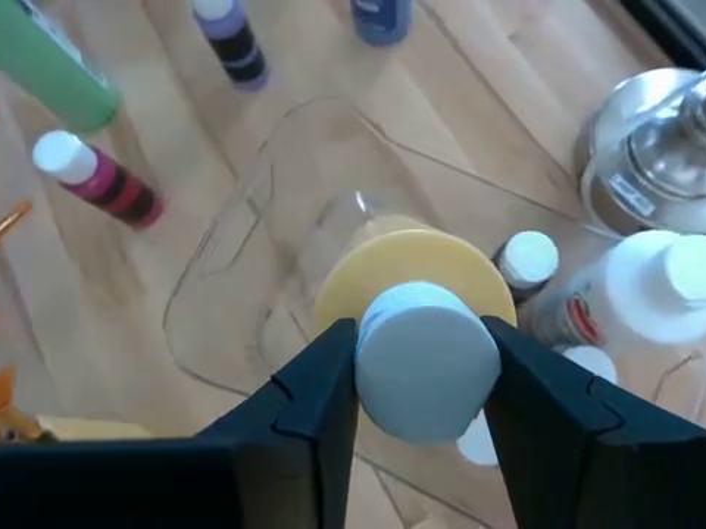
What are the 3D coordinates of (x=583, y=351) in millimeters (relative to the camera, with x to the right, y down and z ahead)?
(112, 42, 225)

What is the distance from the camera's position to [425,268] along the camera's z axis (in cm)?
11.5

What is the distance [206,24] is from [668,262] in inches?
12.52

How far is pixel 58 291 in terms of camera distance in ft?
1.238

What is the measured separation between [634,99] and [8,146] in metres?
0.504

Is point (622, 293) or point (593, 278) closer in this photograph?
point (622, 293)

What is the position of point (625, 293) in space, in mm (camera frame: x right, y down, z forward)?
(113, 12, 191)

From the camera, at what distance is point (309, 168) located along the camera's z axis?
37.9 cm

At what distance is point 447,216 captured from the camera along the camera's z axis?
35.7cm

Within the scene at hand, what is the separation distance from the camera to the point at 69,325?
37.0cm

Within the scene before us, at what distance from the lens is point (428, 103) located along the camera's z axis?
38.1cm

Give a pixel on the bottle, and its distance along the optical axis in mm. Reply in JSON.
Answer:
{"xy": [411, 300], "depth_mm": 90}

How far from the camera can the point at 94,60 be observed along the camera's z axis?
42.6 cm

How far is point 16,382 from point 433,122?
368 millimetres

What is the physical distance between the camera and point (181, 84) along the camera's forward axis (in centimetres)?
41.1

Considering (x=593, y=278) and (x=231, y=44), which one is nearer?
(x=593, y=278)

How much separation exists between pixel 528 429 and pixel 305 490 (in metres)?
0.041

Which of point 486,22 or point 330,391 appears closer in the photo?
point 330,391
